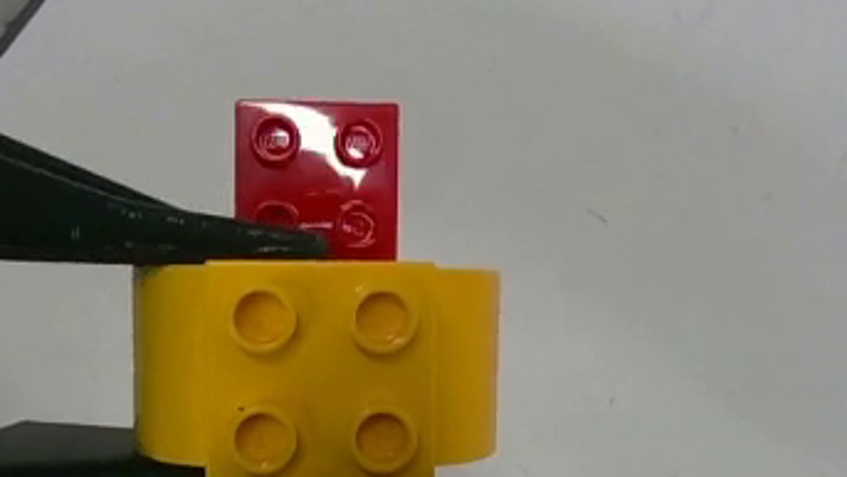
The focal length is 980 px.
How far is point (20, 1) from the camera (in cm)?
69.7
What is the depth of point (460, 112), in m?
0.452
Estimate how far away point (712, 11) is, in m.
0.411
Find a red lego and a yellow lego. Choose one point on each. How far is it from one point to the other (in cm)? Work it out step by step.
Red lego: at (314, 161), depth ~ 17.6 cm
Yellow lego: at (319, 384), depth ~ 13.0 cm
Offset in the image plane ~ 4.0 cm
Depth offset = 17.6 - 13.0 = 4.6 cm
Distance = sqrt(offset in the image plane**2 + depth offset**2) = sqrt(4.0**2 + 4.6**2) = 6.1 cm
